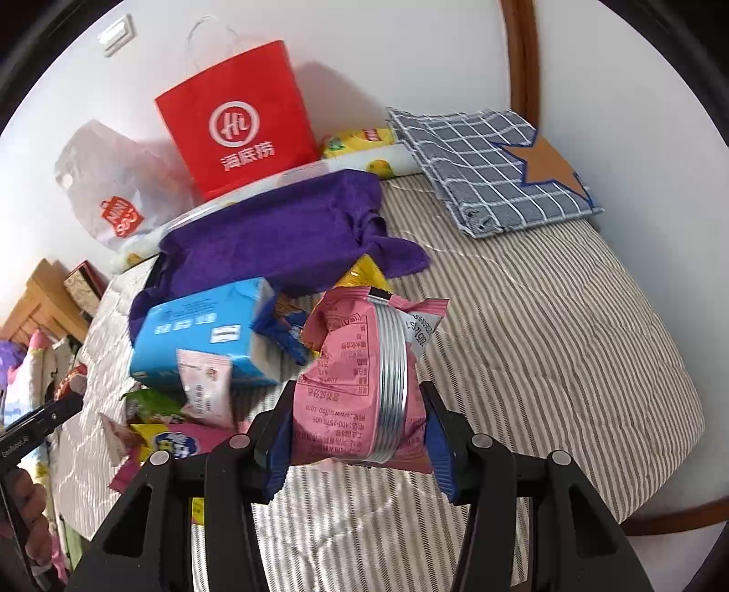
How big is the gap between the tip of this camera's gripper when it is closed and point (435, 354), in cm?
11.7

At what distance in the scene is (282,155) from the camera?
39.9 cm

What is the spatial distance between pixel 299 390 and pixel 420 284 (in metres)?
0.206

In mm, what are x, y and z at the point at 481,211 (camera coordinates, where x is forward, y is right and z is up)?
(286, 141, 122)

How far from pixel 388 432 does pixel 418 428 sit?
0.011 meters

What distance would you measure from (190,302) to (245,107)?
0.323 metres

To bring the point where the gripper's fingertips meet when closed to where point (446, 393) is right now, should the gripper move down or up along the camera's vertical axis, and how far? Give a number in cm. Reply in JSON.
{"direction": "down", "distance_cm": 2.3}

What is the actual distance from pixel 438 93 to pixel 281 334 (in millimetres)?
572

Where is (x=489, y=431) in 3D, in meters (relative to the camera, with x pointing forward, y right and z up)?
(0.181, 0.096, -0.085)

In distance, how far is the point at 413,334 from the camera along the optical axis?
108 mm

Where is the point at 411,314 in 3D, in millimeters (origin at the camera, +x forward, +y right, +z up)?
(110, 20, 1)

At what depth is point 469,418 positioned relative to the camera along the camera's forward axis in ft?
0.623

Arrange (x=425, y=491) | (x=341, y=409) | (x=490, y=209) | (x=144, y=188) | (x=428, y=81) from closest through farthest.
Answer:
1. (x=341, y=409)
2. (x=425, y=491)
3. (x=490, y=209)
4. (x=144, y=188)
5. (x=428, y=81)

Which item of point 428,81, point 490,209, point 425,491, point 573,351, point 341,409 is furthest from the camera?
point 428,81

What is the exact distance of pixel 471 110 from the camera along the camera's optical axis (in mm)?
460

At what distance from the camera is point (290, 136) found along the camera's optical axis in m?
0.376

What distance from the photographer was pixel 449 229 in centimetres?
32.1

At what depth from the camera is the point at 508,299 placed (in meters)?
0.247

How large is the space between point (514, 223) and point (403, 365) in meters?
0.278

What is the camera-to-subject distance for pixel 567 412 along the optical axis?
172mm

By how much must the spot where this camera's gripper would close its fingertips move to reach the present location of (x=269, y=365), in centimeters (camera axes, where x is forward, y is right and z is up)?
(9.2, -7.6, -0.4)

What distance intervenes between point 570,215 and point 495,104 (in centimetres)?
38.0

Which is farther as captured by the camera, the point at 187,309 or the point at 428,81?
the point at 428,81

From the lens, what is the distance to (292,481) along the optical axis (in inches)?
7.24

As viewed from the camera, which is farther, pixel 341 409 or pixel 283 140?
pixel 283 140

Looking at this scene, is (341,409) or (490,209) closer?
(341,409)

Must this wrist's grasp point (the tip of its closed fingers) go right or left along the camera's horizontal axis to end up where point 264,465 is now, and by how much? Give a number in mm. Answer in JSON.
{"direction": "left", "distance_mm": 27}
